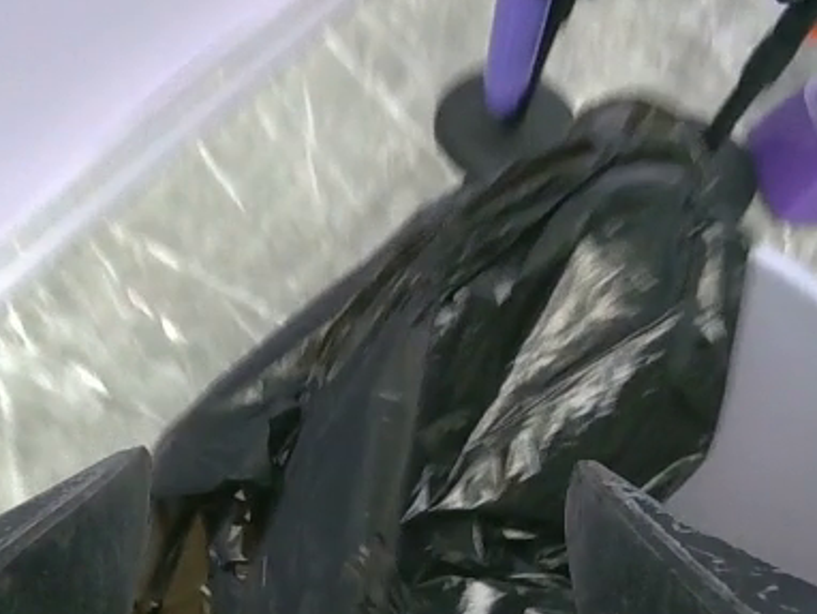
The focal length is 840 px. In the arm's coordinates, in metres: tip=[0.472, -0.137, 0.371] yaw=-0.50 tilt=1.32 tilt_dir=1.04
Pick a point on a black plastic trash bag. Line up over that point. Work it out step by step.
Black plastic trash bag: at (353, 595)
Spot straight below the gripper: (336, 550)
Error right in the image ≈ 0.005 m
Error up in the image ≈ -0.010 m
Image right, in the arm's axes = (cos(yaw), sin(yaw)) = (cos(-0.50), sin(-0.50)) = (0.878, -0.479)
Image up, in the arm's axes = (-sin(yaw), cos(yaw)) = (0.479, 0.878)
Move = error right × image right + error up × image up = 0.005 × (0.878, -0.479) + (-0.010) × (0.479, 0.878) = (0.000, -0.011) m
New position = tip + move = (0.472, -0.137) + (0.000, -0.011) = (0.472, -0.148) m
Length of the move = √(0.000² + (-0.011)²) = 0.011 m
Lined up before the move (within 0.02 m)? 0.011 < 0.02, so yes
